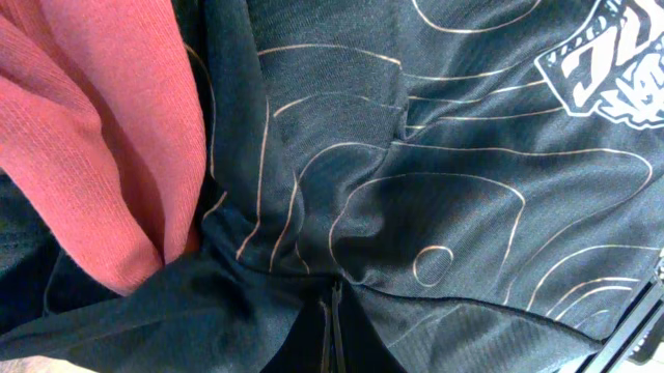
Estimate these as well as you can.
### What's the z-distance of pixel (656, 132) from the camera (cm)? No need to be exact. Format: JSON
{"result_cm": 11}

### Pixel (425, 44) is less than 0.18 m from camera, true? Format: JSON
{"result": true}

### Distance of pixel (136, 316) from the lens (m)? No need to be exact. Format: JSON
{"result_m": 0.09}

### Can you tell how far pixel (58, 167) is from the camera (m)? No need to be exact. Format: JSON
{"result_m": 0.07}

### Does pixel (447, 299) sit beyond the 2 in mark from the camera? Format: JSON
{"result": true}

